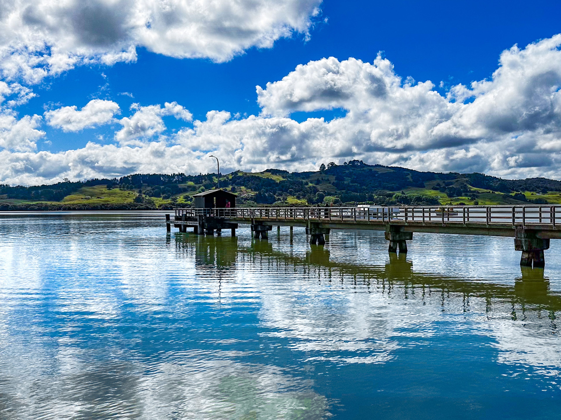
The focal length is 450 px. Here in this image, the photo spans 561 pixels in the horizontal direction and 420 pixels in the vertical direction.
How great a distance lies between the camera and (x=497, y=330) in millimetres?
15078

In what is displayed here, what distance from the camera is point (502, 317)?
1681 cm

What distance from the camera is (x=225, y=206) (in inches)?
2689

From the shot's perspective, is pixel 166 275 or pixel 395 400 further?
pixel 166 275

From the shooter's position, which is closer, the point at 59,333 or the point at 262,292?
the point at 59,333

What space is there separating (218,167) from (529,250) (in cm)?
5017

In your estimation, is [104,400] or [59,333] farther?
[59,333]

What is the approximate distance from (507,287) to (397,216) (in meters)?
15.0

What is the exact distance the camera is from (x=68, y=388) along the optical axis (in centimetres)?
1080

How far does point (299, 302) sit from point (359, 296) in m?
3.24

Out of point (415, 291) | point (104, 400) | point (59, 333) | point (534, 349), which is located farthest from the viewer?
point (415, 291)

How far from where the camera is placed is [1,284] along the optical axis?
25797 millimetres

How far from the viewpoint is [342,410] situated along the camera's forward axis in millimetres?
9695

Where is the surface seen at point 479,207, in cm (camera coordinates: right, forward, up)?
(1450, 3291, 15)

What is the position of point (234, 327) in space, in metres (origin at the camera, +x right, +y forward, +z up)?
(-1.61, 16.02, -4.15)

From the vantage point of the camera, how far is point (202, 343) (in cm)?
1422

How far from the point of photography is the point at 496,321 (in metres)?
16.3

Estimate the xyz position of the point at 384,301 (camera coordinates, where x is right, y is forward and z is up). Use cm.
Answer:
(456, 1989, -404)

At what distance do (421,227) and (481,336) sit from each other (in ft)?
64.6

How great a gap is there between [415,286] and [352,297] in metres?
4.63

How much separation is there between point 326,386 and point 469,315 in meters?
8.84

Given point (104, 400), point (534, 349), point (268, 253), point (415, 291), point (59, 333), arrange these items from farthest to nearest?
point (268, 253) > point (415, 291) > point (59, 333) > point (534, 349) > point (104, 400)

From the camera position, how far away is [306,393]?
10477 mm
